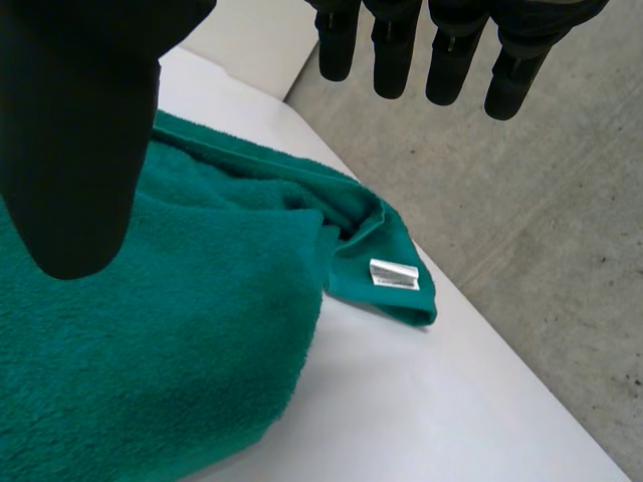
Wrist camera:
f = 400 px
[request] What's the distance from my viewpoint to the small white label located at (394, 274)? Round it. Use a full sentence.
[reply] From the lens, the small white label located at (394, 274) is about 0.36 m away.
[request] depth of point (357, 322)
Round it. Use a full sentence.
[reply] Looking through the camera, point (357, 322) is about 0.32 m away.
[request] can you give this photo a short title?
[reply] robot hand over a towel
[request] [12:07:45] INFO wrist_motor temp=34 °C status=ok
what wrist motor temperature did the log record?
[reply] 34 °C
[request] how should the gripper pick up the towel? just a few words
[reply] pinch a fold and lift gently
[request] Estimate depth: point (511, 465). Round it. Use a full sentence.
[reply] Along the camera's viewing axis, point (511, 465) is 0.30 m out.
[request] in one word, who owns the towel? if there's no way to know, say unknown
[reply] unknown
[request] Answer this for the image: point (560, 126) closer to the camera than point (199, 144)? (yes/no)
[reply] No
